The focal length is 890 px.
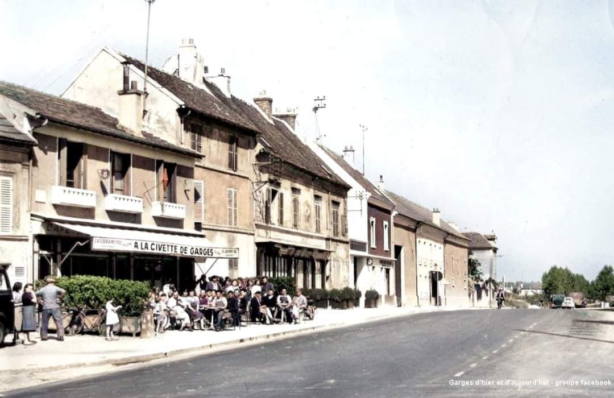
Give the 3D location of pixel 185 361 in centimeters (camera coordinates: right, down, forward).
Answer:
(-261, 349, 1908)

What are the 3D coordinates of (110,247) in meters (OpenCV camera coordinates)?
(-5.92, 1.45, 26.84)

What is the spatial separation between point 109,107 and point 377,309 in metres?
20.6

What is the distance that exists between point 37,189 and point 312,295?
2102 centimetres

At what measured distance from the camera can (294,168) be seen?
145ft

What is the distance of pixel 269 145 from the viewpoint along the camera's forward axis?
43.1 meters

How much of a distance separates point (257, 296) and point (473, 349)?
1190 cm

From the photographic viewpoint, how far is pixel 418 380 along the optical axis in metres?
15.1

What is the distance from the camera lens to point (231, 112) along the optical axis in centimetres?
4019

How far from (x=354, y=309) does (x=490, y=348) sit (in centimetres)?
2706

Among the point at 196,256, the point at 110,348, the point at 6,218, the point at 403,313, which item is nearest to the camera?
the point at 110,348

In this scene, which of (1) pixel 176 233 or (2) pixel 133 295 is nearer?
(2) pixel 133 295

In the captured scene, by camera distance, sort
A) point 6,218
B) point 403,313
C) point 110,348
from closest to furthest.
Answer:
point 110,348 → point 6,218 → point 403,313

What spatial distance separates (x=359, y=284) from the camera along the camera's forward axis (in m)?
55.5

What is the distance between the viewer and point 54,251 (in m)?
26.8

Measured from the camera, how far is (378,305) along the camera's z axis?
56438 mm

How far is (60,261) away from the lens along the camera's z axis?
88.4ft

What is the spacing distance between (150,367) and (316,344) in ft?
21.3

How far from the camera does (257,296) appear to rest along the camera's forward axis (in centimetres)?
3181

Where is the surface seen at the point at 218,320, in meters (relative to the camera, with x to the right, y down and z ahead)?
(-2.81, 3.84, 28.14)

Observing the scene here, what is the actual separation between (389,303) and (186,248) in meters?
30.5

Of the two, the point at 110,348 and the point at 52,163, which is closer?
the point at 110,348
